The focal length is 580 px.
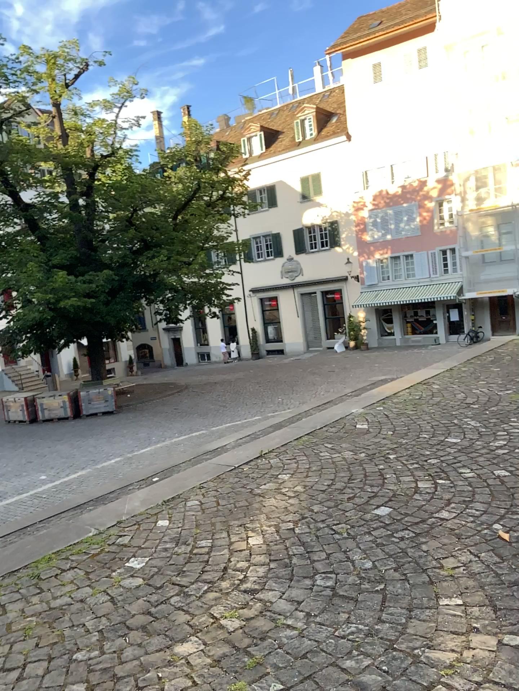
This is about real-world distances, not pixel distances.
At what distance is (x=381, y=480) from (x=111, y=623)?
6.66 ft

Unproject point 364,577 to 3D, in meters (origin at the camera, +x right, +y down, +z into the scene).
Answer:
(0.48, 1.09, 2.62)

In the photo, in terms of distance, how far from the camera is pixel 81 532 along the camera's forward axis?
3.42 m

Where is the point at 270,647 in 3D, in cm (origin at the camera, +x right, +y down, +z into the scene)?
(5, 118, 220)

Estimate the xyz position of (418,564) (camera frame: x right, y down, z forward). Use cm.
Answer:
(75, 105, 269)

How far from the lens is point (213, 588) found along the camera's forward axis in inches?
105

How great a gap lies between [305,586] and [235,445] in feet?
7.89

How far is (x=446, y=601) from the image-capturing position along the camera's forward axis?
2.37 m

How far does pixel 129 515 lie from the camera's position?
3656 mm

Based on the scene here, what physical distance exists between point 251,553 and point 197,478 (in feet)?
4.44

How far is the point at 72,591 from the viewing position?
2.76m

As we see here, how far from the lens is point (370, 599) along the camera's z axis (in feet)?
8.00

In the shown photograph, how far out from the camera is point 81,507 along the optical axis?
370 centimetres

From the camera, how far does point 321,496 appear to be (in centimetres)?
369

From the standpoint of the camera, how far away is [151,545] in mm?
3193
